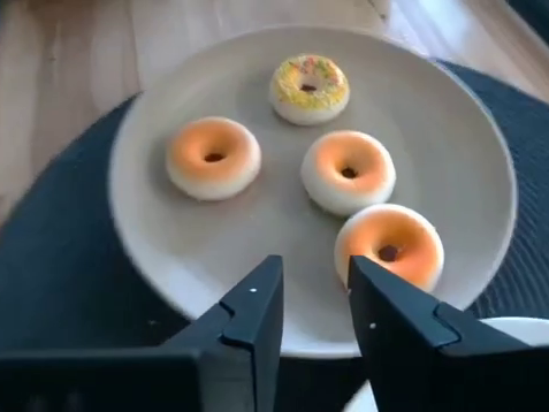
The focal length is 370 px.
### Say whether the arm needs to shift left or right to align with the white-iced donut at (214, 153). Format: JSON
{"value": "left"}

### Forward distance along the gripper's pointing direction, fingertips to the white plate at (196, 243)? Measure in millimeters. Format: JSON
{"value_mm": 65}

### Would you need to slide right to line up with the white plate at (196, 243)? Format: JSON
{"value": false}

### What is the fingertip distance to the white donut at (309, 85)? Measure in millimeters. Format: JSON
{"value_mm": 146}

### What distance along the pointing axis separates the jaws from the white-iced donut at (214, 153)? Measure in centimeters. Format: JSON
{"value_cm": 10.0}

